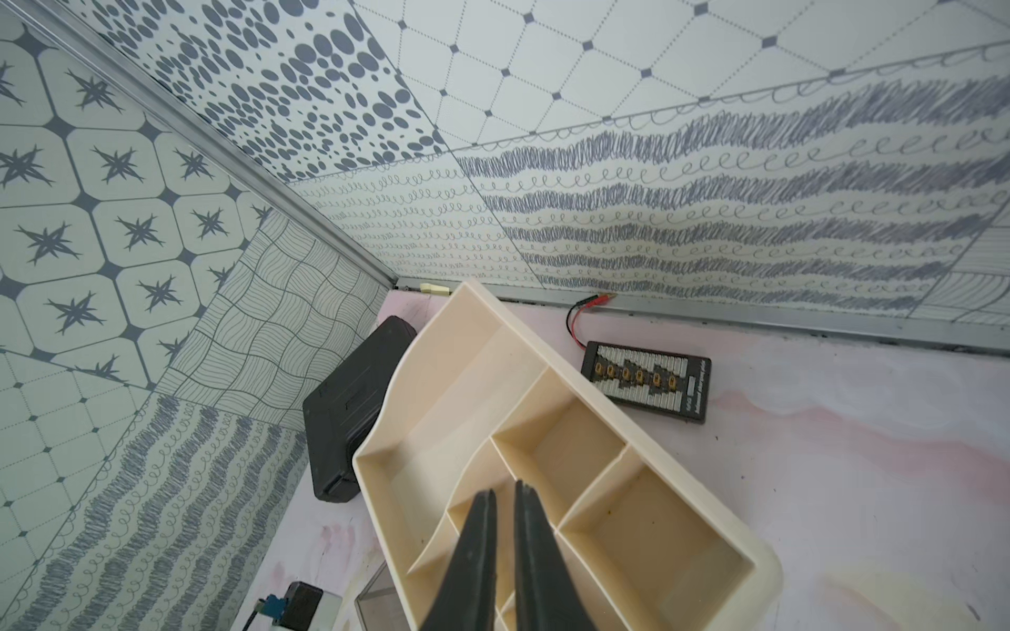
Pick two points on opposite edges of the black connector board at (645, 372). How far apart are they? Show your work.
Physical size ≈ 6.5 cm
Opposite edges: (641, 407), (649, 350)
Size in pixels = sqrt((649 - 641)^2 + (407 - 350)^2) = 58 px
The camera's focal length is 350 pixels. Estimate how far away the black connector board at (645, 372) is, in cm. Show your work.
Distance = focal length * physical size / size in pixels = 350 * 6.5 / 58 = 39.2 cm
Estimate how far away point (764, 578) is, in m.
0.115
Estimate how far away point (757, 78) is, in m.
0.222
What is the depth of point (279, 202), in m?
0.598
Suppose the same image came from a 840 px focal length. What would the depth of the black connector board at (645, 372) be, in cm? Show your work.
Distance = focal length * physical size / size in pixels = 840 * 6.5 / 58 = 94.1 cm
